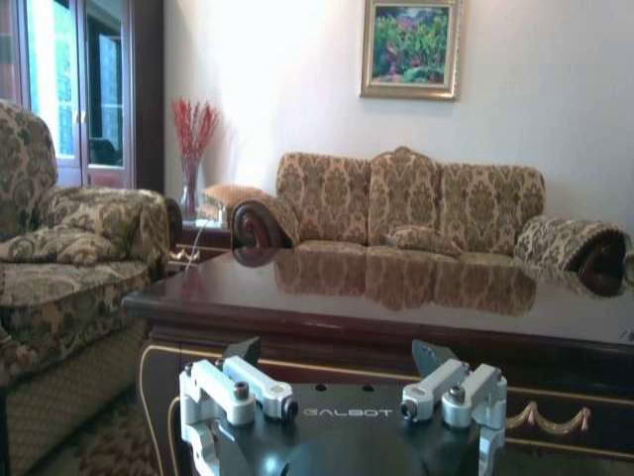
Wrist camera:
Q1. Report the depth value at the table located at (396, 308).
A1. ~0.8 m.

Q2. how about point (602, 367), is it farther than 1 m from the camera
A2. No.

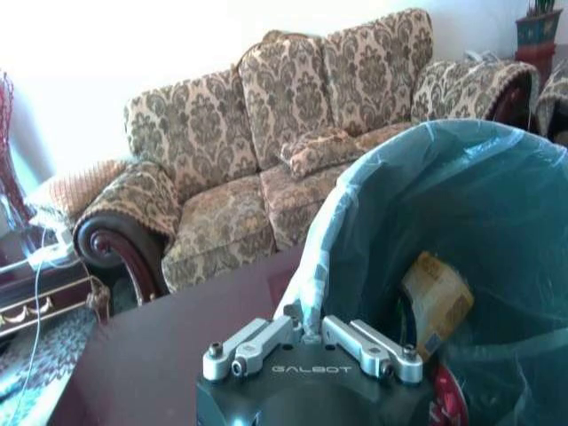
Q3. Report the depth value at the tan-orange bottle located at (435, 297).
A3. ~0.3 m.

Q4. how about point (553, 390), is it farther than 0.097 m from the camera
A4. Yes.

